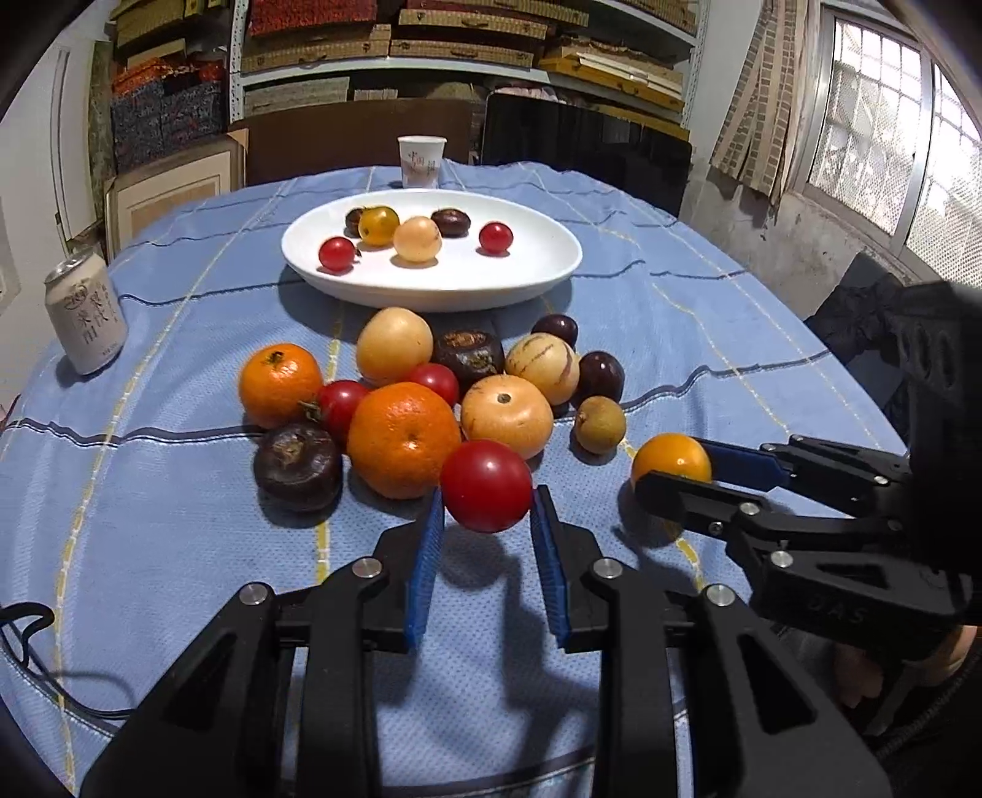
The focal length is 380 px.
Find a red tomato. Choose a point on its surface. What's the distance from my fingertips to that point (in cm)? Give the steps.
Where the fingertips would meet: at (484, 503), depth ≈ 13.1 cm
Red tomato: at (485, 483), depth ≈ 11.0 cm
Ahead = object depth - fingertip depth = 11.0 - 13.1 = -2.1 cm
Right of the fingertips ≈ 0.0 cm
Down from the fingertips ≈ -1.2 cm
Distance = √(ahead² + right² + down²) = √((-2.1)² + 0.0² + (-1.2)²) = 2.4 cm
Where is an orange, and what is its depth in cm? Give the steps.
Location: (404, 430)
Edges: (373, 488), (429, 389)
Span in pixels = √((429 - 373)² + (488 - 389)²) = 114 px
Real span ≈ 4.5 cm
Distance = focal length · real span / span in pixels = 380 · 4.5 / 114 = 15.0 cm
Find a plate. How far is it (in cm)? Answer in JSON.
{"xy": [359, 286], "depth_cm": 20.7}
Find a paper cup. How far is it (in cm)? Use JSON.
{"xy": [421, 153], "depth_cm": 45.2}
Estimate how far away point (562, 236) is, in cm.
32.6
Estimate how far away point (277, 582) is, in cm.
12.1
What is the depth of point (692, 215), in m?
1.483
